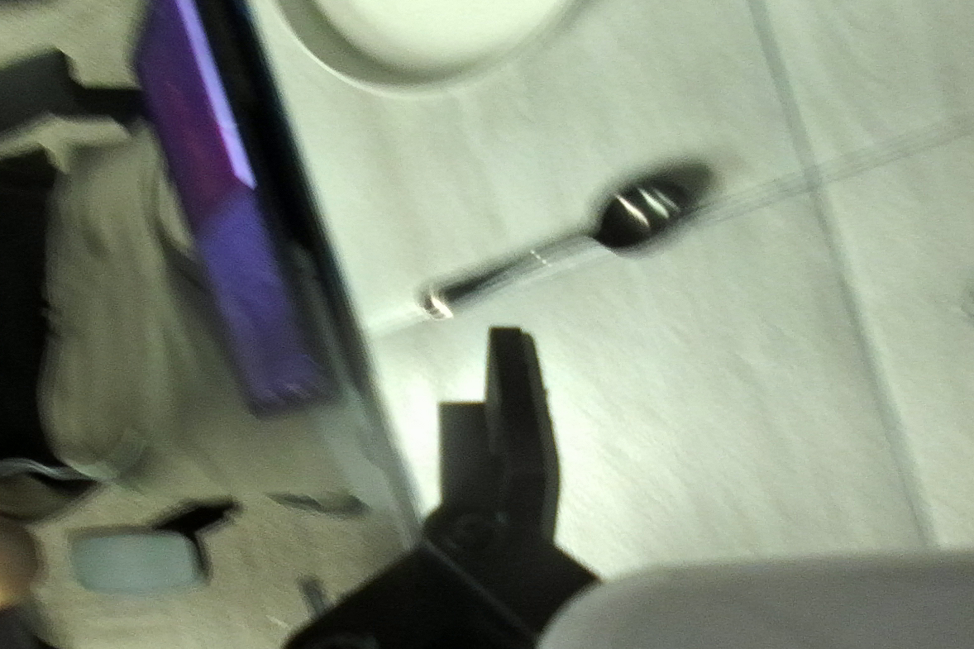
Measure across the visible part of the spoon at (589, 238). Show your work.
Real size: about 19.2 cm
Opposite edges: (439, 318), (709, 176)
Size in the image = sqrt((709 - 439)^2 + (318 - 176)^2) = 305 px
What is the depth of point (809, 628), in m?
0.077
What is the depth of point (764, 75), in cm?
47.2
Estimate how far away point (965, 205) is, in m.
0.440
